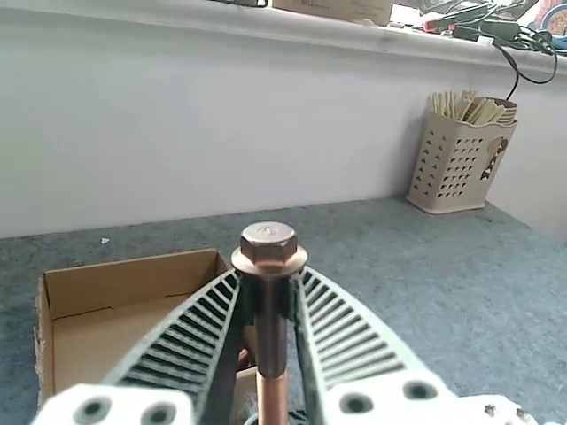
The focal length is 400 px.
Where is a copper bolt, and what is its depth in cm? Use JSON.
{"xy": [269, 253], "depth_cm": 11.3}
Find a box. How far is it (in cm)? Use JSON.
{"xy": [133, 269], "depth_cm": 36.5}
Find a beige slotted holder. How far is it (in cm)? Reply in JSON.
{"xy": [456, 155], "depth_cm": 60.7}
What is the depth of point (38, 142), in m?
0.416
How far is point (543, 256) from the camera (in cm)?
59.6
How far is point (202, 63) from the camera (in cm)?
45.2
